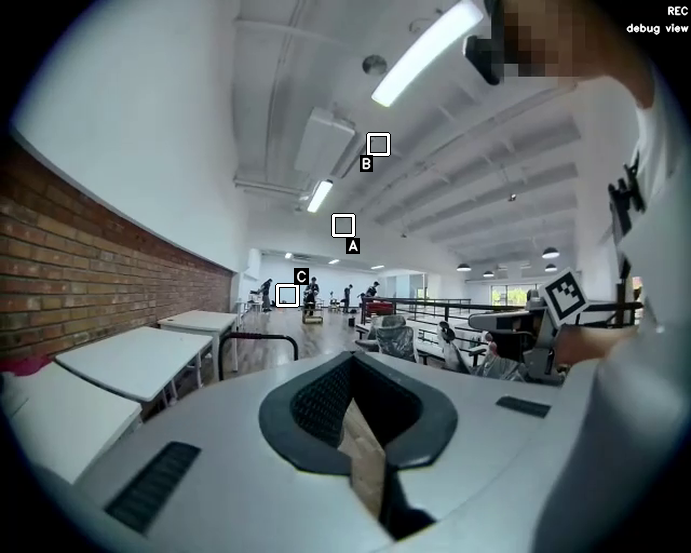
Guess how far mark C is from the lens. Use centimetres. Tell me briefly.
Roughly 555 centimetres.
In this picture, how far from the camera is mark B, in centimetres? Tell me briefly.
216 centimetres, roughly.
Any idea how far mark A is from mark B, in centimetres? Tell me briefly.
It comes to 272 centimetres.
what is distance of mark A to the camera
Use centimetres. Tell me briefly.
Looks like 475 centimetres.
